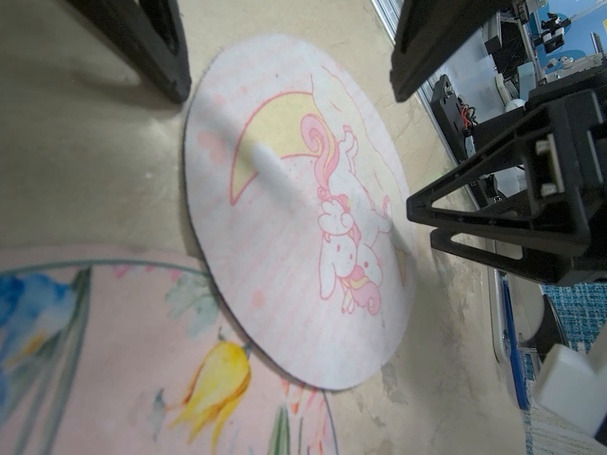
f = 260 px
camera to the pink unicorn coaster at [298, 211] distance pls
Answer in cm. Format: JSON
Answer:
{"answer_cm": 12.8}
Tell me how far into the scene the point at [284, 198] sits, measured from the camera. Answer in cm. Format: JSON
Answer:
{"answer_cm": 12.3}
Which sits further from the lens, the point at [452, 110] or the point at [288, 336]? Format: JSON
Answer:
{"answer": "point at [452, 110]"}
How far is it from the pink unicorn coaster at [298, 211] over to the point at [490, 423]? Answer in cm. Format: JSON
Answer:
{"answer_cm": 28.5}
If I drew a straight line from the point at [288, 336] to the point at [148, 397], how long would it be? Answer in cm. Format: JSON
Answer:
{"answer_cm": 5.4}
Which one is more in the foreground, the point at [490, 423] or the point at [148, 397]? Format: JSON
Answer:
{"answer": "point at [148, 397]"}
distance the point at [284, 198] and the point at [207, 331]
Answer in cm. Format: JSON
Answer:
{"answer_cm": 6.4}
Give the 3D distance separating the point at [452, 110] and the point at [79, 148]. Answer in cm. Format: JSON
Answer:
{"answer_cm": 37.0}
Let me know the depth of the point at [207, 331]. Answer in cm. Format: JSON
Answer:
{"answer_cm": 8.7}
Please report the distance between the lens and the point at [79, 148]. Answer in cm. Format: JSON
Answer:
{"answer_cm": 7.1}
